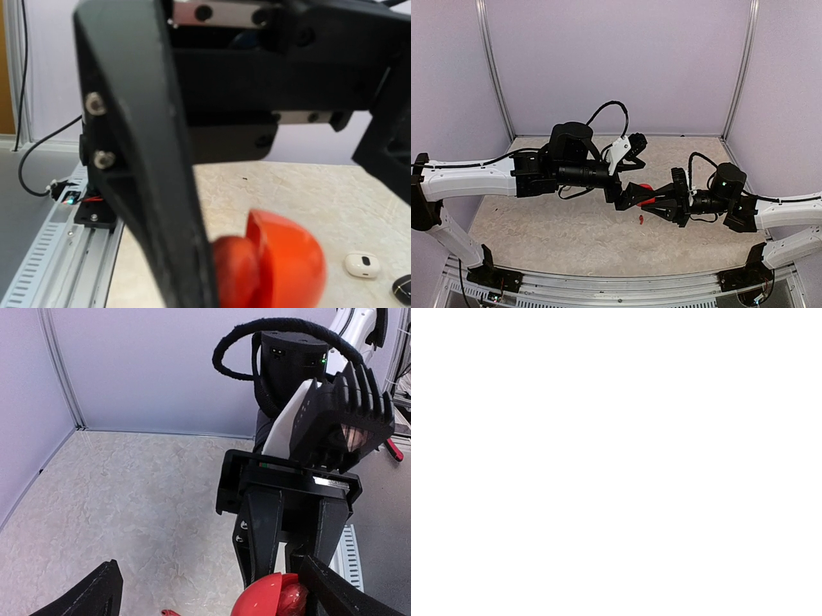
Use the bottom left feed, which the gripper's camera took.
Question: Estimate the straight-line distance from the gripper tips to the open red case at pixel 273,600. (in centimetres)
Answer: about 3 cm

